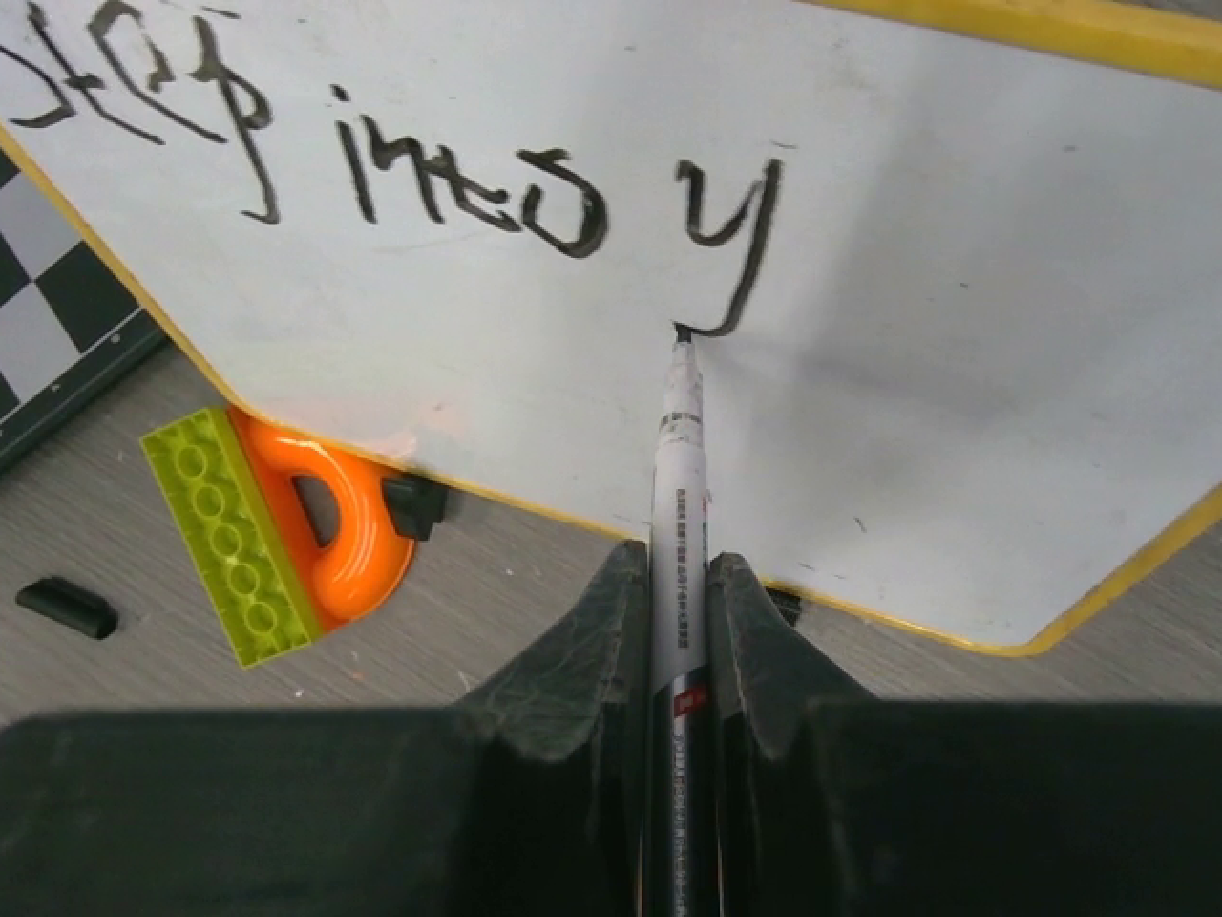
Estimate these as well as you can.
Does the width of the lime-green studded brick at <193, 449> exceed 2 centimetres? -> yes
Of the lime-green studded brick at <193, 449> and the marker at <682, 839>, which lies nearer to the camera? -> marker
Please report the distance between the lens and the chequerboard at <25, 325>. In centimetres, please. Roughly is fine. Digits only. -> 33
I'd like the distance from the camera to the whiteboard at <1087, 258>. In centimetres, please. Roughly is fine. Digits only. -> 14
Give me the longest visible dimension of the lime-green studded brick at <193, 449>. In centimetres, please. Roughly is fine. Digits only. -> 10
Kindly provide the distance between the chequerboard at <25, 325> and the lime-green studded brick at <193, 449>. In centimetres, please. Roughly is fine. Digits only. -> 9
